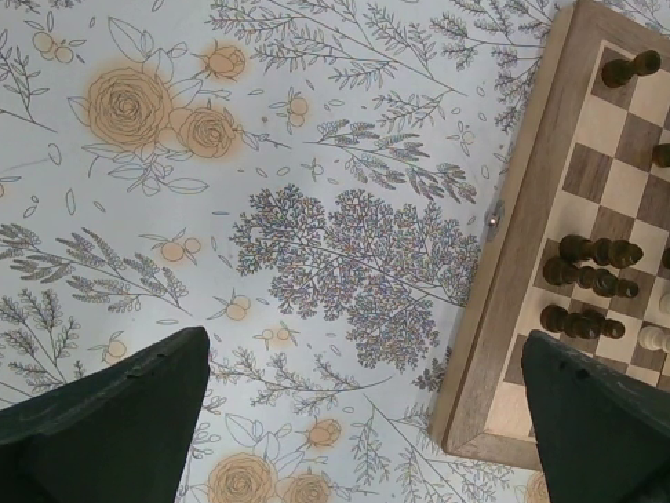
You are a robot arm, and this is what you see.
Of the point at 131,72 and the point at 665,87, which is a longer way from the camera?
The point at 665,87

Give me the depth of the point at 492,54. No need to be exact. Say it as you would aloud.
Thirteen inches

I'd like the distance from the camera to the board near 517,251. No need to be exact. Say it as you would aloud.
Thirteen inches

